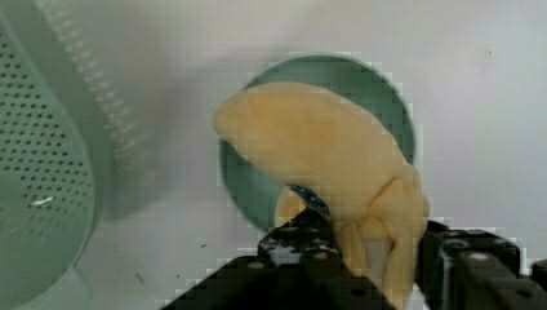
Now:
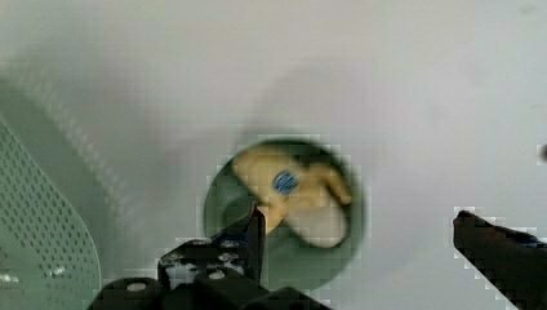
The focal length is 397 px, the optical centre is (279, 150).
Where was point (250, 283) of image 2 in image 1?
on the gripper
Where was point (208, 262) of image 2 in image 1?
on the gripper
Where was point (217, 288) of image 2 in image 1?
on the gripper
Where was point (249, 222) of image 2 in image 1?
on the gripper
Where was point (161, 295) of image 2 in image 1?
on the gripper
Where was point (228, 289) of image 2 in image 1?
on the gripper
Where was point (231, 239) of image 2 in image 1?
on the gripper
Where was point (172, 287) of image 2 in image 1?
on the gripper
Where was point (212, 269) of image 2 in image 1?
on the gripper
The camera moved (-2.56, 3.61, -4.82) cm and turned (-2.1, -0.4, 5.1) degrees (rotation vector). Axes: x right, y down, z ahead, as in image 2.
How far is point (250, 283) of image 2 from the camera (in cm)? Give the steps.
In image 1: it moves with the camera, so can't triangulate
Depth by eye ≈ 9.8 cm
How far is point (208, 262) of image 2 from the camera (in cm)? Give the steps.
In image 1: it moves with the camera, so can't triangulate
Depth by eye ≈ 11.1 cm
